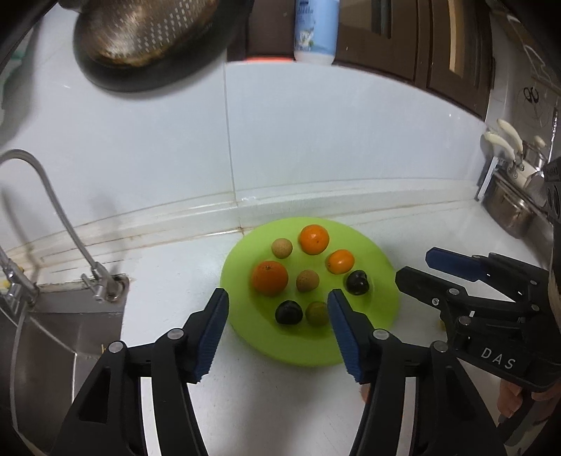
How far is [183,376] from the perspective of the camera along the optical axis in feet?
0.198

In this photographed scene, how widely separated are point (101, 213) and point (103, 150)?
0.111 m

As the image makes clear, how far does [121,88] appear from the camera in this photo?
0.506 ft

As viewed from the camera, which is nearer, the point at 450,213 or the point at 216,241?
the point at 216,241

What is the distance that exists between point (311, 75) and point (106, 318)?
438 millimetres

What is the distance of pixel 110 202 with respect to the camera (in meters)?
0.259

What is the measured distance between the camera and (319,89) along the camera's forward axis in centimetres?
23.4

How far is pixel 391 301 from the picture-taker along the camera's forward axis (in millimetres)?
226

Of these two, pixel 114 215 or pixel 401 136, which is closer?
pixel 114 215

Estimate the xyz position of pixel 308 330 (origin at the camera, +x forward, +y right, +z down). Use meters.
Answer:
(0.215, 0.031, 0.099)

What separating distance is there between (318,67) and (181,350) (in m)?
0.313

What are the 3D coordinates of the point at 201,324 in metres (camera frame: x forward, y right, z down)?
(0.085, -0.034, 0.038)

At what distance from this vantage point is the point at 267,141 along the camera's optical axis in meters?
0.272

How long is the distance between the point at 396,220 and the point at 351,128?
7.65 inches

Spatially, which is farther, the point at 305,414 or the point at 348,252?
the point at 348,252

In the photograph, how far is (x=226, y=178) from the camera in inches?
11.58

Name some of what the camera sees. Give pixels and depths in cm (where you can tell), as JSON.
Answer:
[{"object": "perforated metal colander", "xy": [140, 31]}, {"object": "steel sink", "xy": [52, 333]}, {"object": "white speckled countertop", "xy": [168, 298], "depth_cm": 24.5}, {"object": "dull green fruit", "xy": [316, 313], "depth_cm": 20.9}, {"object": "biggest", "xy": [269, 277], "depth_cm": 23.4}]

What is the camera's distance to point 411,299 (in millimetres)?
244
